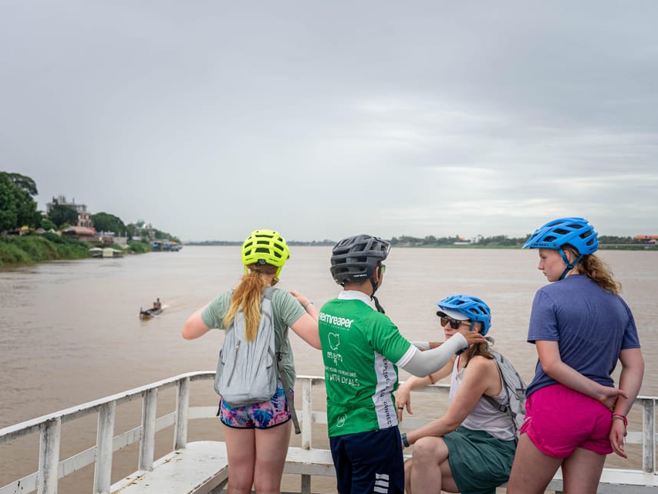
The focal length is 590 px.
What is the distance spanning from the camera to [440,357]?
9.11ft

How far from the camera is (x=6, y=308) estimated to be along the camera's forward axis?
37.0 metres

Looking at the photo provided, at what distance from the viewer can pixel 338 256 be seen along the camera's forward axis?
9.98ft

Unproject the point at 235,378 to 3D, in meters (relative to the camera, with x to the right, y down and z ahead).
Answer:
(-0.53, 0.75, 3.39)

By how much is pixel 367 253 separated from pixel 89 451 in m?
2.37

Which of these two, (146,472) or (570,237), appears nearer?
(570,237)

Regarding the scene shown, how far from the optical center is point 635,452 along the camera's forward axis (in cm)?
1187

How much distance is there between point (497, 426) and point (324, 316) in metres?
1.54

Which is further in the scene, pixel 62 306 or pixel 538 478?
pixel 62 306

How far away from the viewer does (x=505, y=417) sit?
3766 millimetres

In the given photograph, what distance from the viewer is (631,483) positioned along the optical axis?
4111mm

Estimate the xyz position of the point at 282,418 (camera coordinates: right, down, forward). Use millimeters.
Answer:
(-270, 1003, 3464)

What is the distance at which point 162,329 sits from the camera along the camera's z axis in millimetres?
30601

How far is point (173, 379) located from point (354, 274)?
94.5 inches

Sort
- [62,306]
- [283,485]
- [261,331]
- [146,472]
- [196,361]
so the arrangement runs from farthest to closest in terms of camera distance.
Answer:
[62,306] → [196,361] → [283,485] → [146,472] → [261,331]

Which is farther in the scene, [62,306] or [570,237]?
[62,306]

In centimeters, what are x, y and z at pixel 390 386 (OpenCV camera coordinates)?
(31, 69, 295)

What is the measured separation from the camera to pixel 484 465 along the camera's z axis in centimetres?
361

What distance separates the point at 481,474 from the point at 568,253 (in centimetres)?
152

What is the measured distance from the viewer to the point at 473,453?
12.0 feet

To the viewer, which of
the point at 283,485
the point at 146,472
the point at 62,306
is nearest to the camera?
the point at 146,472

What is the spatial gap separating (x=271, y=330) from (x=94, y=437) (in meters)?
10.6

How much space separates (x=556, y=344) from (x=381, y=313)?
2.76ft
